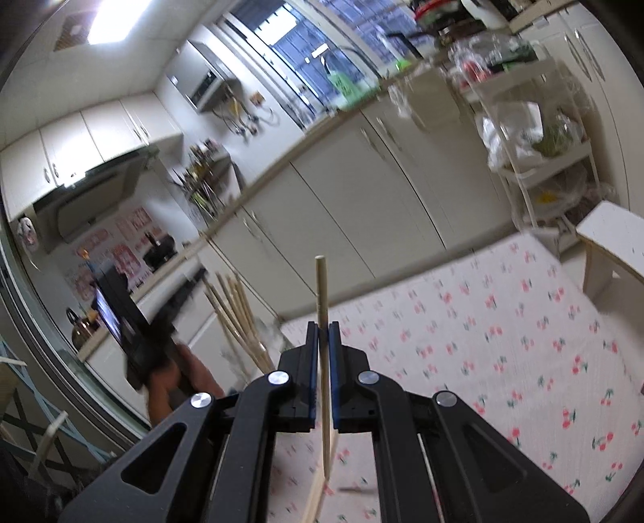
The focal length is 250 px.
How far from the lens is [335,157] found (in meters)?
0.925

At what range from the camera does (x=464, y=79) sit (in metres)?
0.448

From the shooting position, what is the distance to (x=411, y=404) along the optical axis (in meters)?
0.066

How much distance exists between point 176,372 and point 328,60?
1.720 meters

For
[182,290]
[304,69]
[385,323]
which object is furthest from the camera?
[304,69]

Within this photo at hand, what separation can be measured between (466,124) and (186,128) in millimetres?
1993

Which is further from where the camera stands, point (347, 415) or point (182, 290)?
point (182, 290)

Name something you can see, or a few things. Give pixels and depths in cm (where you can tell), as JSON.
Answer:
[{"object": "white cloth tabletop", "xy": [503, 342], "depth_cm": 18.2}, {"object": "thin light wooden stick", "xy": [321, 290]}]

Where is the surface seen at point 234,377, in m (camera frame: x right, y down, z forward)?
(-0.502, 0.605, 1.225)

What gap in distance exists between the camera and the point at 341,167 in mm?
942

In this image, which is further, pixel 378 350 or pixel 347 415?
pixel 378 350

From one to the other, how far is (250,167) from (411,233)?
1268 mm

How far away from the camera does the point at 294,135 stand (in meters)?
1.441

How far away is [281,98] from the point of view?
132.8 cm

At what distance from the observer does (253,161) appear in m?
1.618

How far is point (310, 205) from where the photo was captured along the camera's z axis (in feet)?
3.583

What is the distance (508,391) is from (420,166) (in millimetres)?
867

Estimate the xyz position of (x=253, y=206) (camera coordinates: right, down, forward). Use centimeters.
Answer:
(-35.8, -31.6, 118.8)
